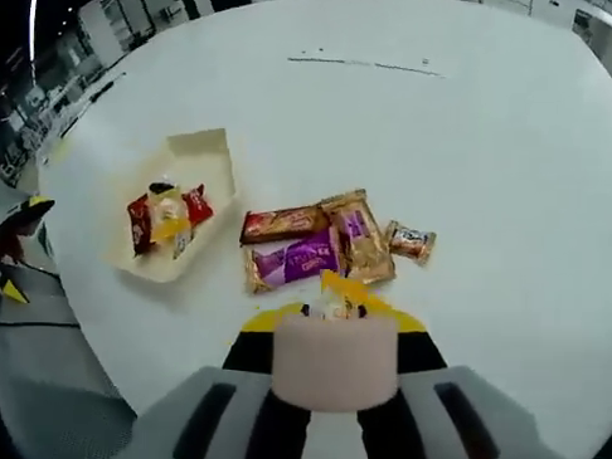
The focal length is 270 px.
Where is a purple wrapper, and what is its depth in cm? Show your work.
Location: (302, 260)
Edge pixels: (290, 246), (299, 279)
Span in the image = sqrt((299 - 290)^2 + (279 - 246)^2) = 34 px
Physical span: about 2.8 cm
Distance from the camera = focal length * physical span / span in the image = 270 * 2.8 / 34 = 22.2 cm
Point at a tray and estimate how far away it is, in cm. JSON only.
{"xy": [195, 157], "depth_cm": 32.3}
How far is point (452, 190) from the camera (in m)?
0.240
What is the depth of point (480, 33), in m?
0.460
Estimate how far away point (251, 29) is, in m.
0.672
